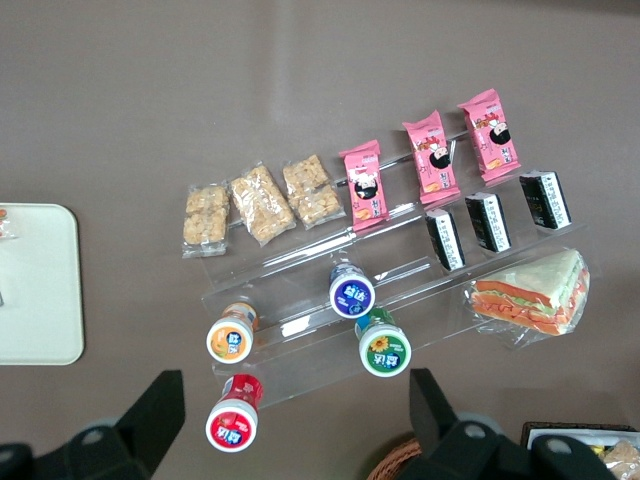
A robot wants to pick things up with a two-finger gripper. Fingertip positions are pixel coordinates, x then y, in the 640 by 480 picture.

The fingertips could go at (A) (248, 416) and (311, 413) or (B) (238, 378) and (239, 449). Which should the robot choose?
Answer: B

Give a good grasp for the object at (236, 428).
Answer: [[205, 404], [267, 423]]

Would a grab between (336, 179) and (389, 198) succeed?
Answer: Yes

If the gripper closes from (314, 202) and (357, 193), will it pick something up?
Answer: No

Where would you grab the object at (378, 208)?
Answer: [[341, 193], [385, 185]]

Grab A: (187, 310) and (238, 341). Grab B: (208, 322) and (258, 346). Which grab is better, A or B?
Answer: B

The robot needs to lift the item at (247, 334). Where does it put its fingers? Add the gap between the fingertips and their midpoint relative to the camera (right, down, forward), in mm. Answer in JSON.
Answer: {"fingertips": [[207, 319], [260, 347]], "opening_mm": 76, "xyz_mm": [-117, 121, 501]}

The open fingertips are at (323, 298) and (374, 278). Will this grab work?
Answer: Yes

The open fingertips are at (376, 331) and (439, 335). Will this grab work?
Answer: No

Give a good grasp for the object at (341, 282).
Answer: [[353, 370], [386, 302]]

